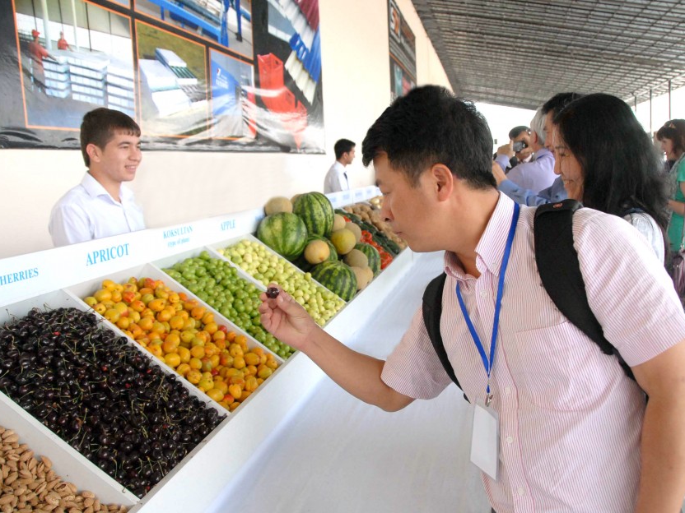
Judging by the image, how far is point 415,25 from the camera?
17058 mm

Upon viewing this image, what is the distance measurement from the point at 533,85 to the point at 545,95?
12.6 feet

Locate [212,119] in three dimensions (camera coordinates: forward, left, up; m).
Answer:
(5.18, 1.29, 1.36)

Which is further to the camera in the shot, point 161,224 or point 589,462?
point 161,224

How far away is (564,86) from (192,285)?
27591mm

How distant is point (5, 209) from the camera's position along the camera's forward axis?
10.6 ft

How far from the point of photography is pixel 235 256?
121 inches

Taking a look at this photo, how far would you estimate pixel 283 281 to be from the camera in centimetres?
307

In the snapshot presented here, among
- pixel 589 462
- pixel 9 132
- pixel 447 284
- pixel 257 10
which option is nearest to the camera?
pixel 589 462

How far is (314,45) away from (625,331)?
25.6 feet

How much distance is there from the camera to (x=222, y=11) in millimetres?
5248

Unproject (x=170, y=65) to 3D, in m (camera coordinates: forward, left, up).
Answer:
(4.48, 1.48, 1.64)

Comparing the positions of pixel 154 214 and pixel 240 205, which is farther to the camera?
pixel 240 205

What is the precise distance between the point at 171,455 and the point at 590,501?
107 cm

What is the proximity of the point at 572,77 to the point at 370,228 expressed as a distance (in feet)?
71.5

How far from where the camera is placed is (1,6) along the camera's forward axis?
296 centimetres

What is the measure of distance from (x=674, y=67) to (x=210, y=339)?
19981 mm

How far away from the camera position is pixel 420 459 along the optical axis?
179 cm

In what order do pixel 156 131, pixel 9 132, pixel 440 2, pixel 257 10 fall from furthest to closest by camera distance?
pixel 440 2 > pixel 257 10 > pixel 156 131 > pixel 9 132

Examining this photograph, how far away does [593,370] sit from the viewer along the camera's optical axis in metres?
0.86

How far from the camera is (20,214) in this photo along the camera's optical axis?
11.0ft

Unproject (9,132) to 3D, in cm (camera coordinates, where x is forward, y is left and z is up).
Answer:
(314, 201, 75)

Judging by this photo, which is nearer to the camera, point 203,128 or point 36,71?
point 36,71
